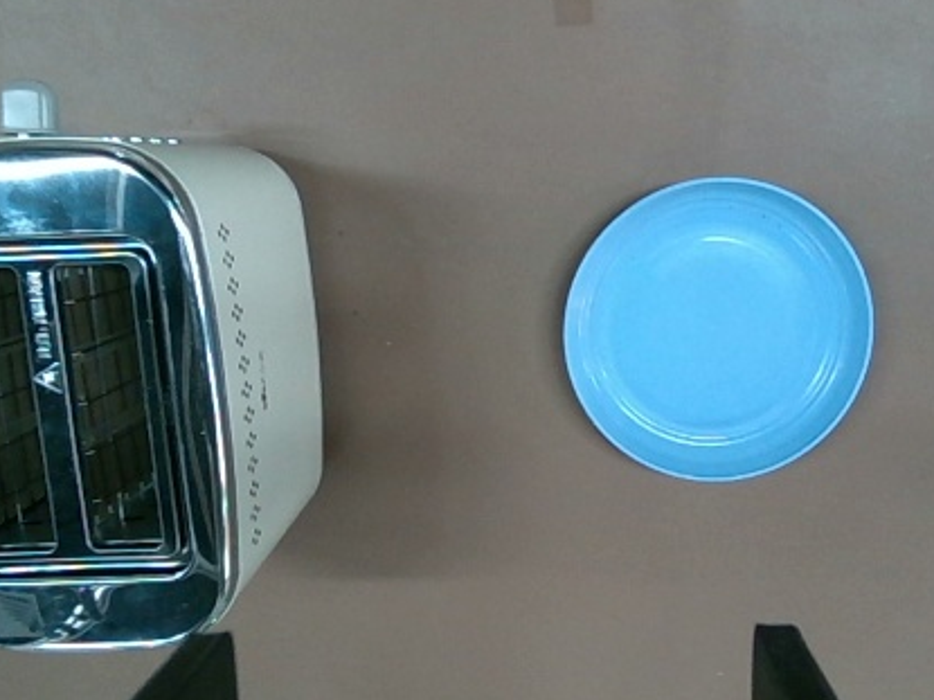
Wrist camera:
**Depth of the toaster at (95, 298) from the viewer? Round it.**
41 cm

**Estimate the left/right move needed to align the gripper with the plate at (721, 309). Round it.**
right 12 cm

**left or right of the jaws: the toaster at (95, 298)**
left

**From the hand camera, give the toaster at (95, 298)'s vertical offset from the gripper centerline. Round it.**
up 5 cm

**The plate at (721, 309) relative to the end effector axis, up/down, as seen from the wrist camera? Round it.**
up 3 cm

